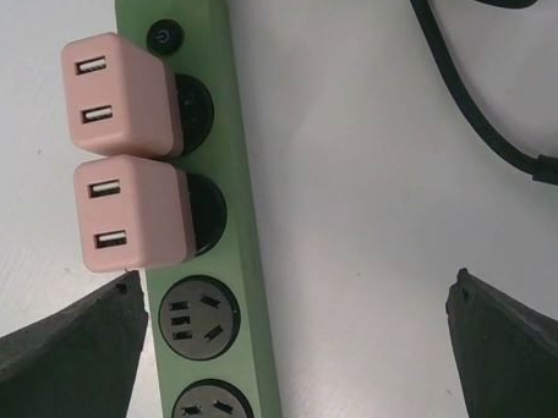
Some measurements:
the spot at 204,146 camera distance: 23.2 cm
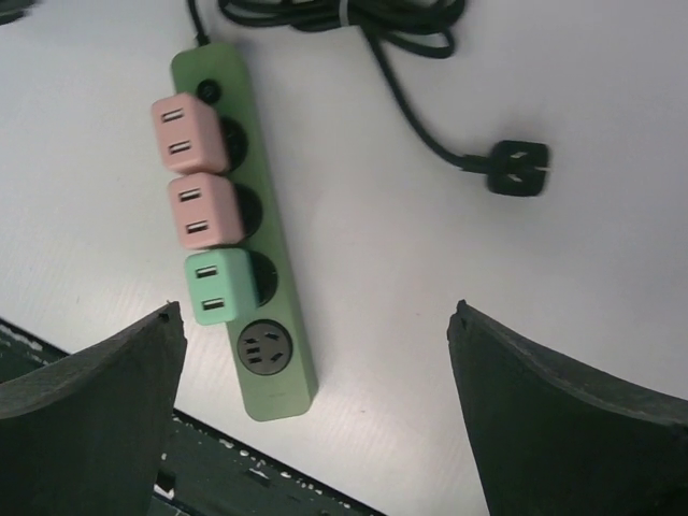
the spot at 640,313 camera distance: 31.2 cm
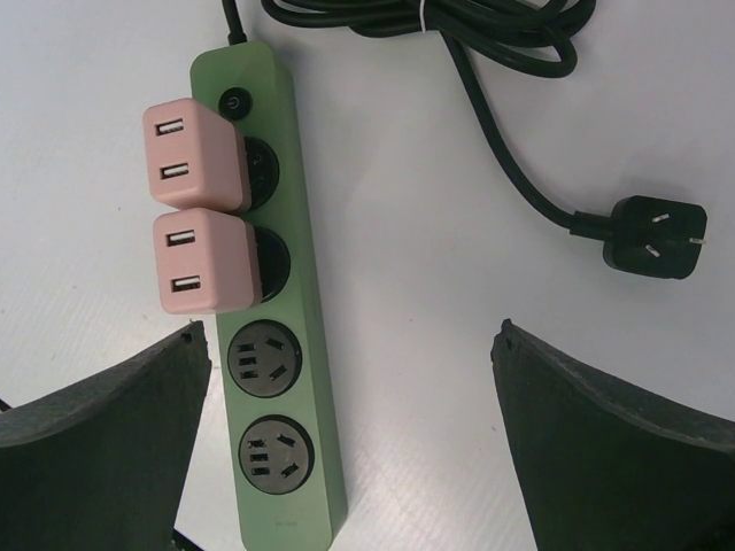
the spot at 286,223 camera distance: 23.6 cm
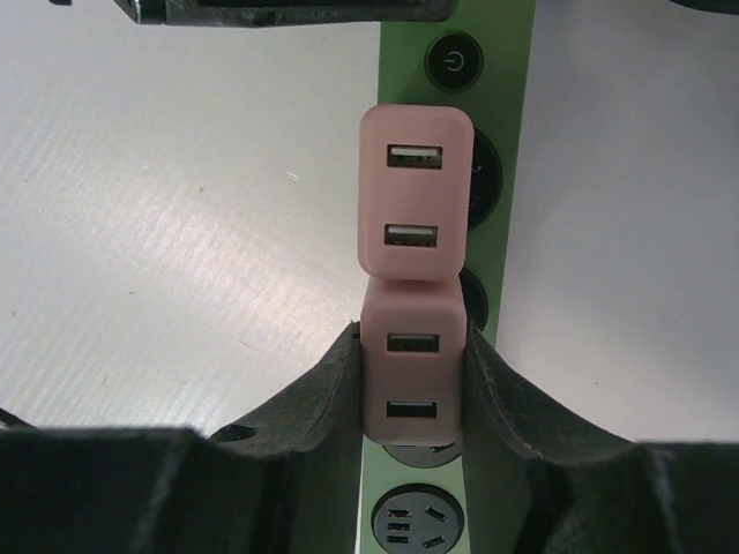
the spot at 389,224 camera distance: 11.6 cm
